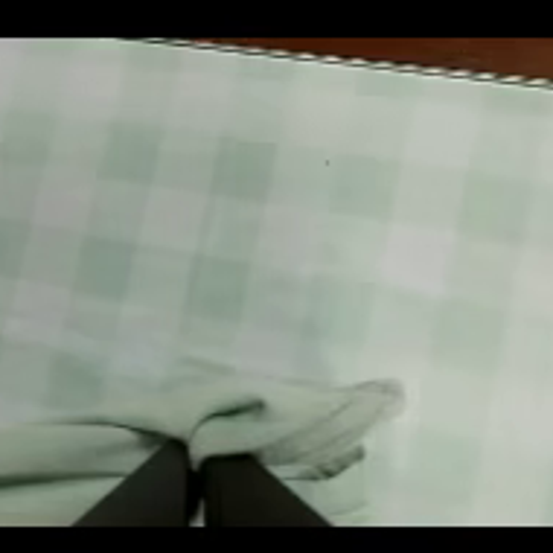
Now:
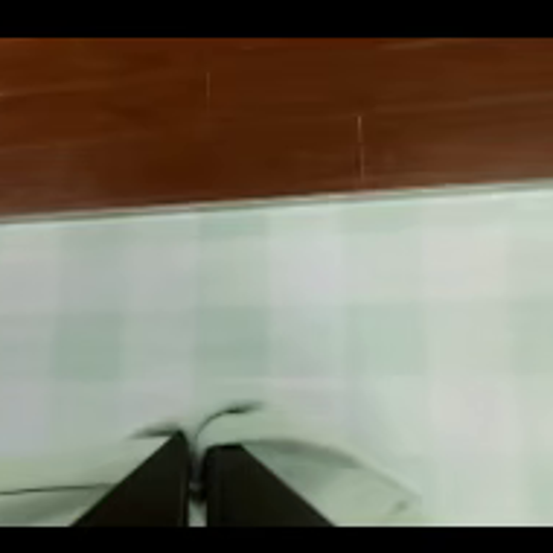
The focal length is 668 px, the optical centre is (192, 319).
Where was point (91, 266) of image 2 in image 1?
[230, 97]
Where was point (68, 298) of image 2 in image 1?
[206, 122]
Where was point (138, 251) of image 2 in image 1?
[271, 91]
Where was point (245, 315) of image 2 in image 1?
[355, 160]
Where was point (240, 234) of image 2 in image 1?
[361, 90]
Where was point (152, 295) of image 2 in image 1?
[279, 131]
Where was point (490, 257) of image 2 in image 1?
out of view
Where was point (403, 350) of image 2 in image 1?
[479, 208]
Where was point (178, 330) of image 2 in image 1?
[297, 163]
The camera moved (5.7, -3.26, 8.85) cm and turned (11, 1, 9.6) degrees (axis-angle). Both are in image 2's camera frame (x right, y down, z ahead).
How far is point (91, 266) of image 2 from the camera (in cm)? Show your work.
In image 1: (230, 97)
Lens distortion: small
With the camera's turn undone = (230, 97) rotated by (-11, -1, -9.6) degrees = (191, 230)
Disparity in x = 191 - 91 = 100 px
Pixels from centre = 191 - 192 = -1 px
Depth = (focal length * move right - pixels from centre * move ahead) / disparity = (668 * 5.7 - (-1) * 8.85) / 100 = (3807.6 - (-8.85)) / 100 = 3816.45 / 100 = 38.2 cm
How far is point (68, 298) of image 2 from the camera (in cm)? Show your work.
In image 1: (206, 122)
Lens distortion: small
With the camera's turn undone = (206, 122) rotated by (-11, -1, -9.6) degrees = (173, 256)
Disparity in x = 173 - 68 = 105 px
Pixels from centre = 173 - 192 = -19 px
Depth = (focal length * move right - pixels from centre * move ahead) / disparity = (668 * 5.7 - (-19) * 8.85) / 105 = (3807.6 - (-168.15)) / 105 = 3975.75 / 105 = 37.9 cm
